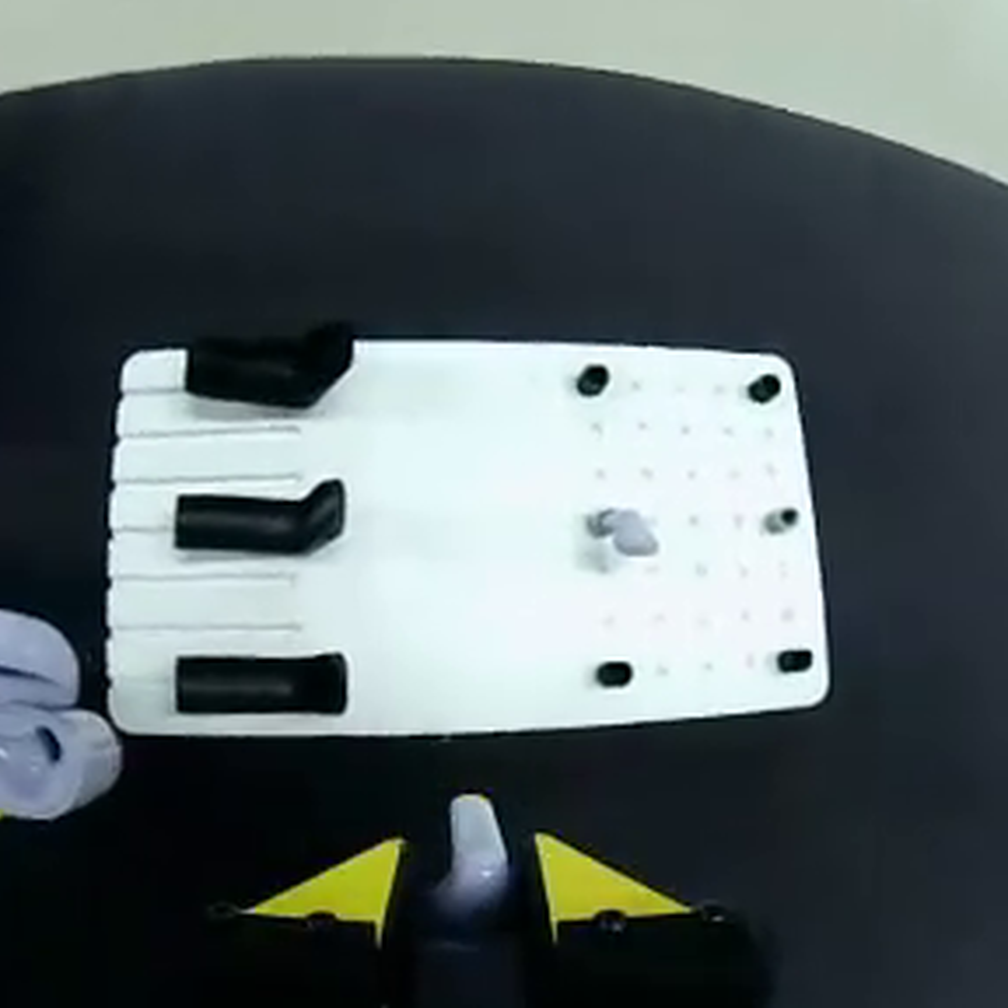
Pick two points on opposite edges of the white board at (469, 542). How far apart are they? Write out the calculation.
Physical span ≈ 15.8 cm
Edges: (469, 344), (469, 733)
Span in pixels = 733 - 344 = 389 px
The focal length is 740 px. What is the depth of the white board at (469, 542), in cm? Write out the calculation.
Distance = focal length * physical span / span in pixels = 740 * 15.8 / 389 = 30.1 cm
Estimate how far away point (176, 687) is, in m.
0.244
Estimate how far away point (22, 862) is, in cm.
25.2
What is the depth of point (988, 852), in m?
0.304
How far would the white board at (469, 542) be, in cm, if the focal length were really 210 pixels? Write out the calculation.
Distance = focal length * physical span / span in pixels = 210 * 15.8 / 389 = 8.5 cm
